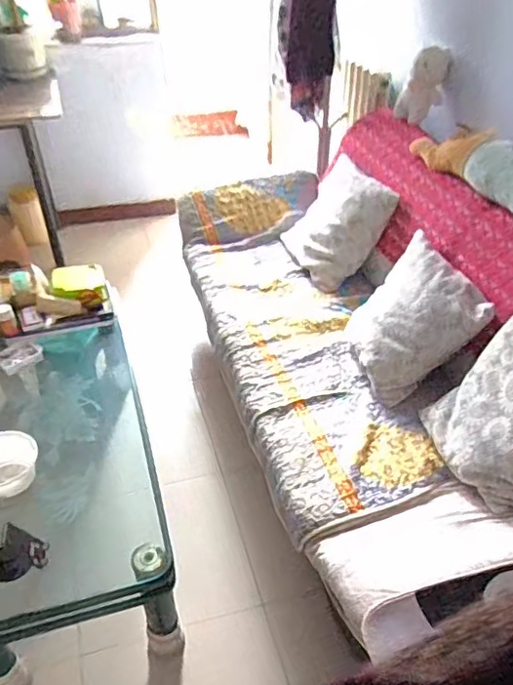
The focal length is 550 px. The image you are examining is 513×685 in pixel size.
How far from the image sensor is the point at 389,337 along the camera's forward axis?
1.631m

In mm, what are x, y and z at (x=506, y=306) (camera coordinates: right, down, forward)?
(692, -94, 1524)

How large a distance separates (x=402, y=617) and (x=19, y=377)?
1614mm

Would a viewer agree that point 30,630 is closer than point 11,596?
Yes

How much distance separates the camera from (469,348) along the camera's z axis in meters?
1.614

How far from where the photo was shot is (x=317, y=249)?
2.147 m

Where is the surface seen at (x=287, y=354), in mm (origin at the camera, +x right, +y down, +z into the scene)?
(104, 46, 1852)

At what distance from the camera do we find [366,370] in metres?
1.679

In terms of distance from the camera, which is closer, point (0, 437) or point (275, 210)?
point (0, 437)

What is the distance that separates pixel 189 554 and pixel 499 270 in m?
1.495

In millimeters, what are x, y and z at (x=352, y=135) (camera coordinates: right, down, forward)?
(393, -824, 2362)

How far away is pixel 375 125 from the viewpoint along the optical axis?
2.276m

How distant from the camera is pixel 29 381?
208.4cm

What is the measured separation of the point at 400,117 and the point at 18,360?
161.6 cm

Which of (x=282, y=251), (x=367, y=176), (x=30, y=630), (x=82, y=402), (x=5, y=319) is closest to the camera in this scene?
(x=30, y=630)

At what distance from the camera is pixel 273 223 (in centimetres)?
242.1

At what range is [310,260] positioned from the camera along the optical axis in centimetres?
220.1

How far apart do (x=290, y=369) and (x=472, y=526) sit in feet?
2.530

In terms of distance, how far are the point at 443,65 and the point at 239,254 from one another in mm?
949

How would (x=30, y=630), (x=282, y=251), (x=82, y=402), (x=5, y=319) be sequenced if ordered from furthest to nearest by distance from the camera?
(x=282, y=251), (x=5, y=319), (x=82, y=402), (x=30, y=630)

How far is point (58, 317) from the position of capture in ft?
6.107

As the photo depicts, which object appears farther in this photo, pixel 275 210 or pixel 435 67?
pixel 275 210

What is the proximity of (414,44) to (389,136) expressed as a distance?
43.5cm
